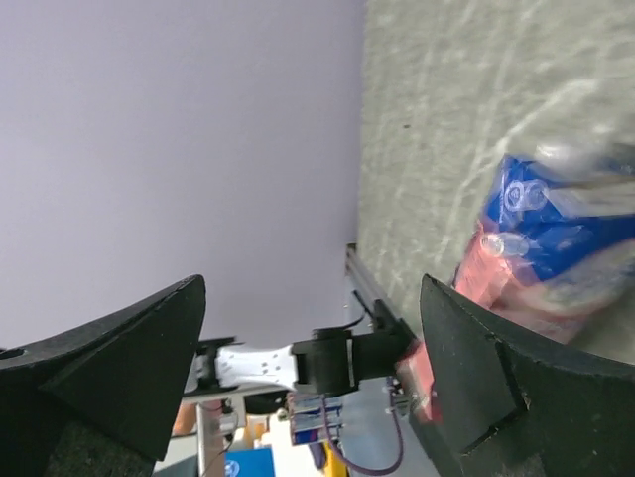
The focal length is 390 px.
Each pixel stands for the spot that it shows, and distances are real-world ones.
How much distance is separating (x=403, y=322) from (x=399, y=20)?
40.4 cm

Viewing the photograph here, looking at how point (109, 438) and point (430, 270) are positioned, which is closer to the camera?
point (109, 438)

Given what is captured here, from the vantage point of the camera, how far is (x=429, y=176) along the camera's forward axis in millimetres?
450

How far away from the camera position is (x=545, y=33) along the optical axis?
10.49 inches

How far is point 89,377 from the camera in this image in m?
0.078

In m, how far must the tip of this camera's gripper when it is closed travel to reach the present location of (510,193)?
0.134

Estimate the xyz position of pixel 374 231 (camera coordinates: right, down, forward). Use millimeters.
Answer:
(83, -9, 651)

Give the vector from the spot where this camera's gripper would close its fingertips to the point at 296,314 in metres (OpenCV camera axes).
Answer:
(-0.056, 0.148, 0.685)

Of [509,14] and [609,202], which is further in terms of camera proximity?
[509,14]

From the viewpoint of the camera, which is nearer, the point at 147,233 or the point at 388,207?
the point at 388,207

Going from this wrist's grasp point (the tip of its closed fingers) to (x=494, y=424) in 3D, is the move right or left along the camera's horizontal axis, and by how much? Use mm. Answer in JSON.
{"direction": "right", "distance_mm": 41}

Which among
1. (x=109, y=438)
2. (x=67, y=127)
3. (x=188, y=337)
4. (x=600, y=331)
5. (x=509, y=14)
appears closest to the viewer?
(x=109, y=438)

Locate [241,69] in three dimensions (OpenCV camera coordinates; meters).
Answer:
(-0.141, -0.282, 0.656)

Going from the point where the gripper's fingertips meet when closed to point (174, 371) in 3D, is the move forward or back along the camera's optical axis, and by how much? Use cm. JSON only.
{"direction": "back", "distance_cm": 3.1}

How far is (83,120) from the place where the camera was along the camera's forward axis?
626mm

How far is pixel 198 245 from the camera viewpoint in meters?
0.737

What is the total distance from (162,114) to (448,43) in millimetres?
476

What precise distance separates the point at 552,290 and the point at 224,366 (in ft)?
1.744

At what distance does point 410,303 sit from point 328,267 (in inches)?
12.04

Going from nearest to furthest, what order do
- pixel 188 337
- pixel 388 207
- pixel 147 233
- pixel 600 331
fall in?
pixel 188 337
pixel 600 331
pixel 388 207
pixel 147 233

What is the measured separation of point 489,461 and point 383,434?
2.129 ft

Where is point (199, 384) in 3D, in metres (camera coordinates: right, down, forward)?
(-0.208, 0.245, 0.645)

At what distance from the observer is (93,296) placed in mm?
722

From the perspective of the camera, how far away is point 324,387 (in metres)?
0.487

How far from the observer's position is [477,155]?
13.93 inches

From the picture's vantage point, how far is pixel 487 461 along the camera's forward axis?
0.085m

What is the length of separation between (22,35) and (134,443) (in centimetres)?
71.5
